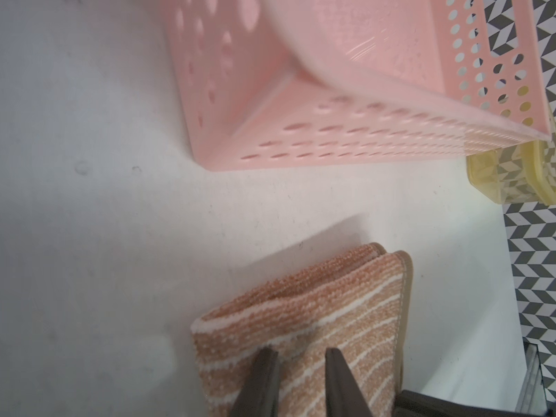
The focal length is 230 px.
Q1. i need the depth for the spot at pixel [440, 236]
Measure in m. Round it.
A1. 0.27 m

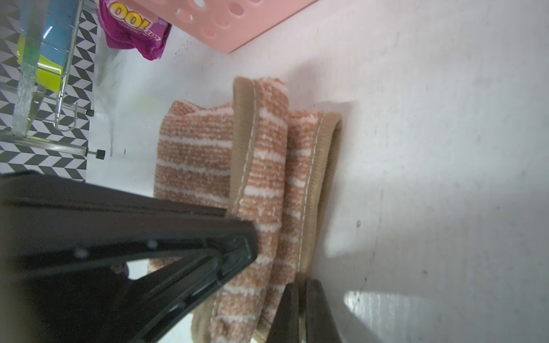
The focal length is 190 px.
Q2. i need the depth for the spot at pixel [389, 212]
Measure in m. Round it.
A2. 0.07 m

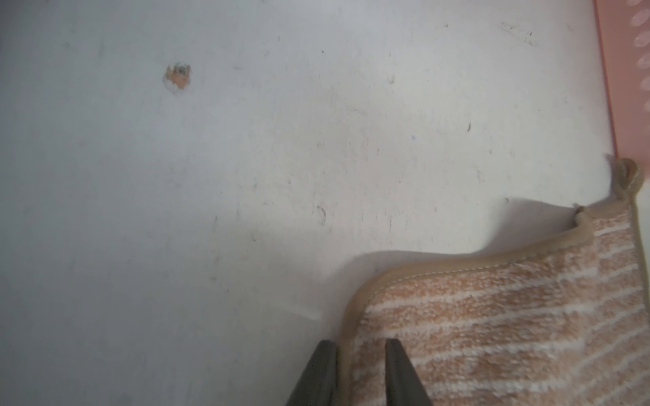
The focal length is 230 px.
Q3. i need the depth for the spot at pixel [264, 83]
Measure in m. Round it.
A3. 0.10 m

